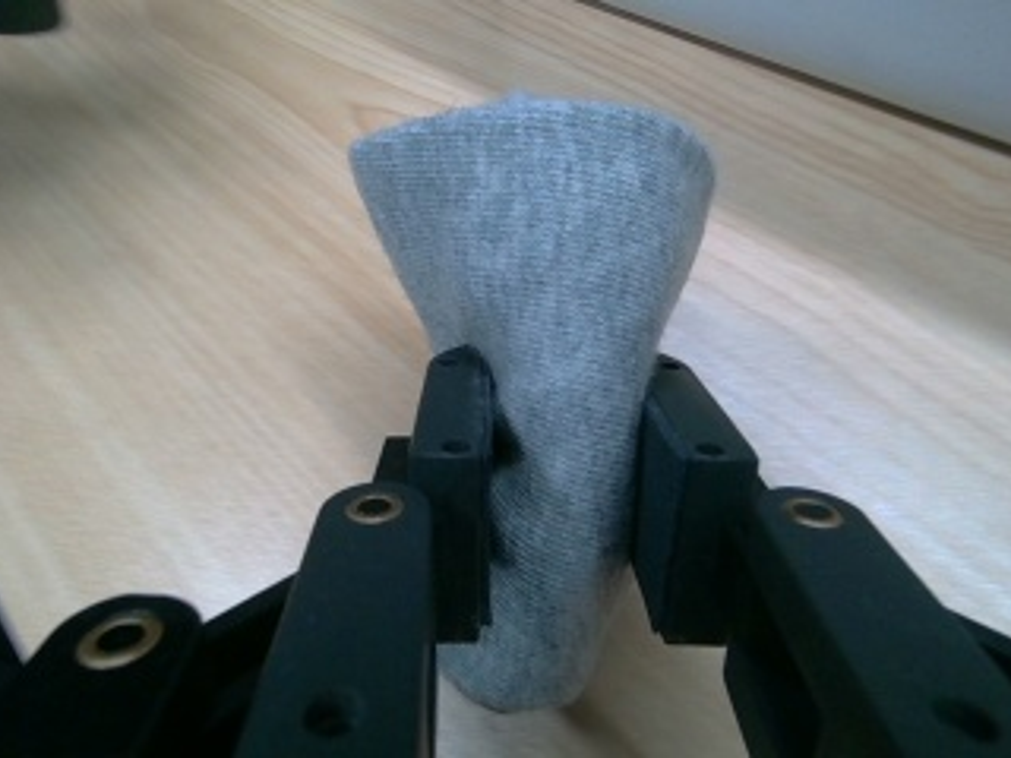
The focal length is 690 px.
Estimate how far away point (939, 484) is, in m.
0.114
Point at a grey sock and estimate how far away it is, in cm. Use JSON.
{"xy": [535, 197], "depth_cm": 7.5}
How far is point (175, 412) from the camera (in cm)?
15.5
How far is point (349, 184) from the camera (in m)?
0.178
